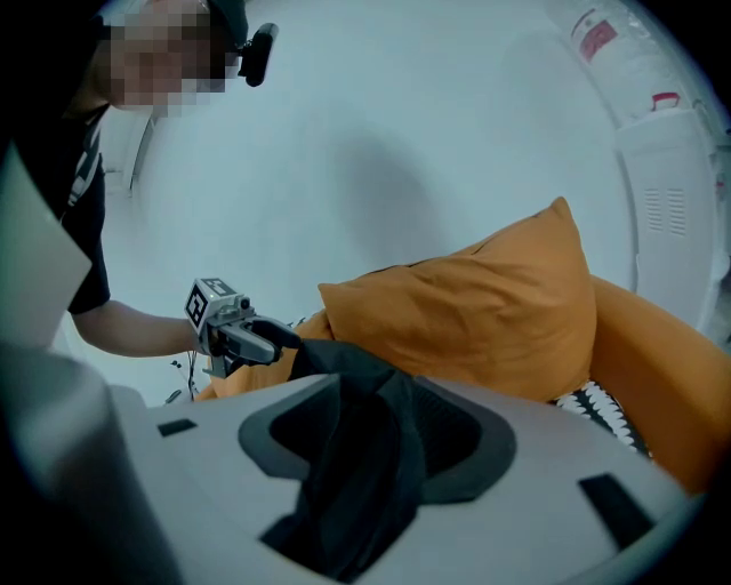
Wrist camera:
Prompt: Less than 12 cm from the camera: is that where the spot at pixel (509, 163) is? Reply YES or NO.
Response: NO

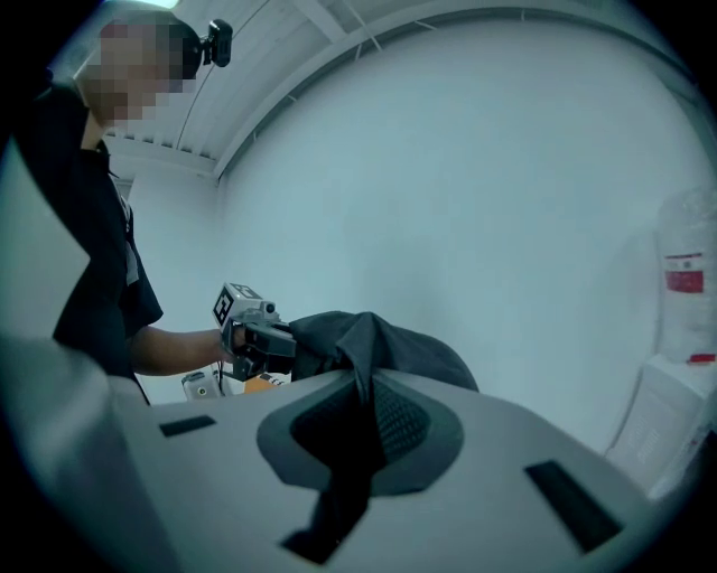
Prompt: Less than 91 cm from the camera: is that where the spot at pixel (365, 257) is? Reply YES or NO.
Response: YES

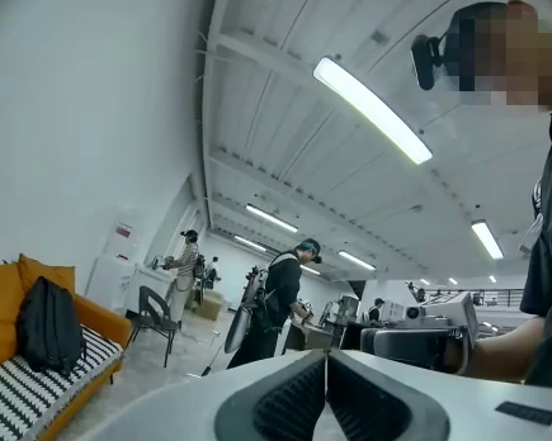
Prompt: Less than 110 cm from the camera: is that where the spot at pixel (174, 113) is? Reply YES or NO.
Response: NO

